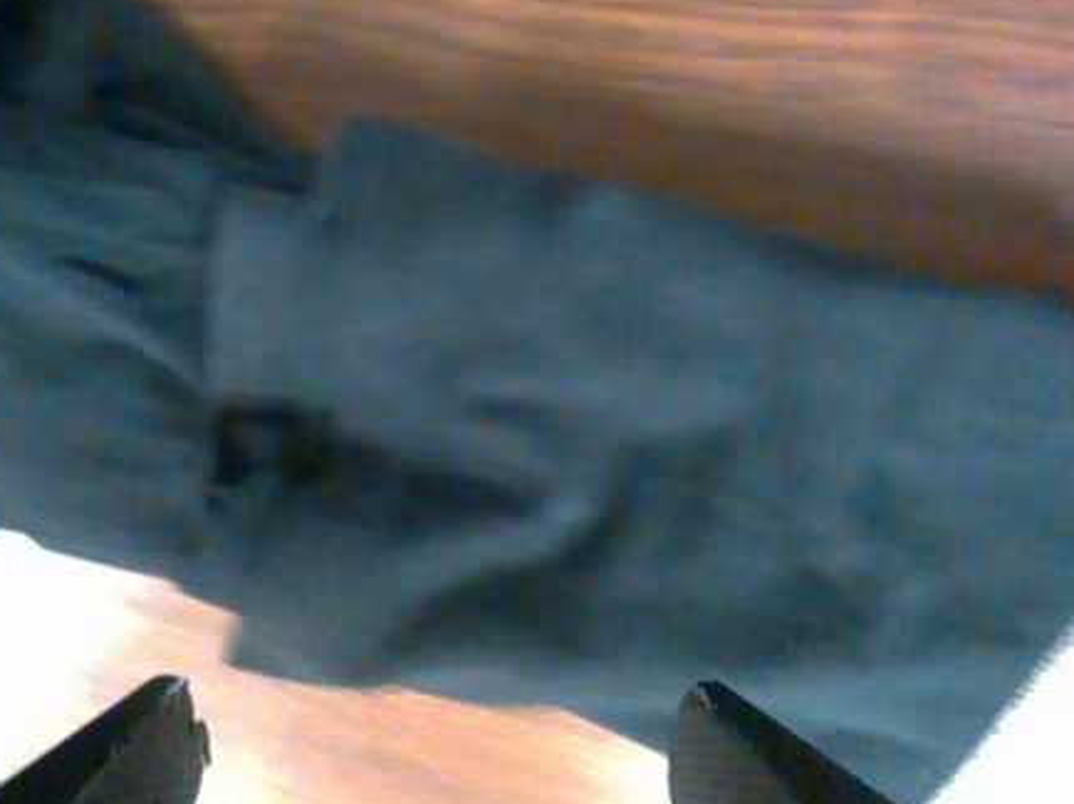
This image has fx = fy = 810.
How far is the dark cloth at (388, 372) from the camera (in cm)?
20.1
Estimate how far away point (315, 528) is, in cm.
20.6
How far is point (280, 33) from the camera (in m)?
0.206
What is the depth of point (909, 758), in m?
0.203
